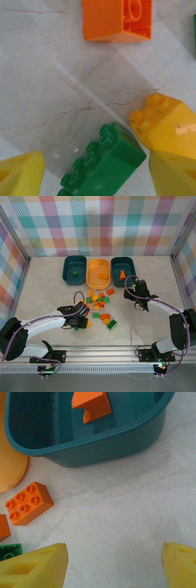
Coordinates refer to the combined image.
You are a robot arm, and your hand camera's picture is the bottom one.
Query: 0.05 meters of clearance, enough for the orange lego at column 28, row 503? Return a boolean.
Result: True
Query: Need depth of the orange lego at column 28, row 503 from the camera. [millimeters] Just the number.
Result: 184
